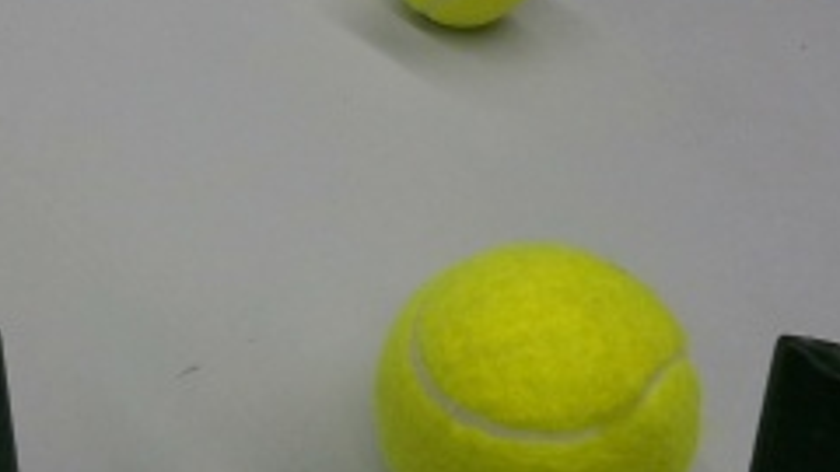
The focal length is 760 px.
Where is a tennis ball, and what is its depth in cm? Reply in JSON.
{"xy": [537, 389], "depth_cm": 13.1}
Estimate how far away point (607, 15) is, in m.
0.338
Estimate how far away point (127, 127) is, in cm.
25.9
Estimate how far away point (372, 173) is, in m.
0.254
